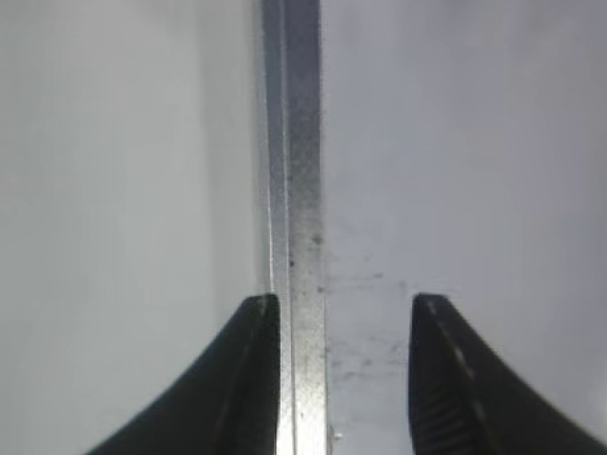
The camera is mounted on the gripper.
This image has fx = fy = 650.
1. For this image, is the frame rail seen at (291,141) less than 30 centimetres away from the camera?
Yes
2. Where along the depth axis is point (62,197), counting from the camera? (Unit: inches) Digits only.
7.2
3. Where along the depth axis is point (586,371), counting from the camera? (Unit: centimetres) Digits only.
23.1
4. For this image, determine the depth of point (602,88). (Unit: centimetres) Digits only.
19.9
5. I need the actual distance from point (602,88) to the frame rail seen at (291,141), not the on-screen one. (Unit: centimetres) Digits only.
10.1
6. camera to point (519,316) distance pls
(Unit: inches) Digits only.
8.6
